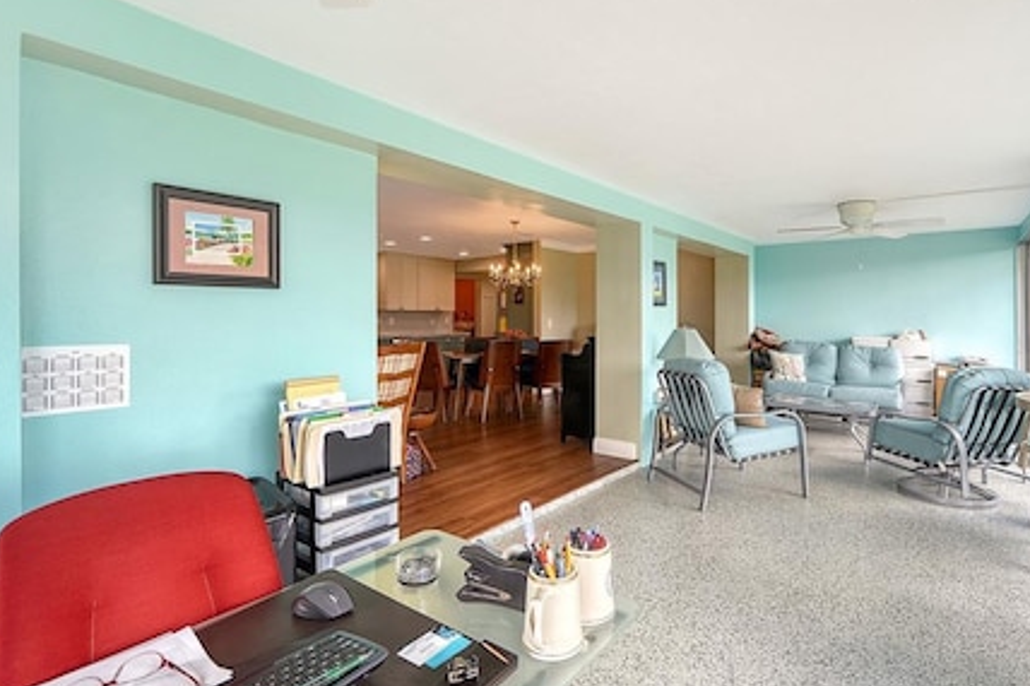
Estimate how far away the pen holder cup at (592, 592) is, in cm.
95.0
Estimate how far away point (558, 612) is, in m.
0.849
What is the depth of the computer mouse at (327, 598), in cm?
94.3
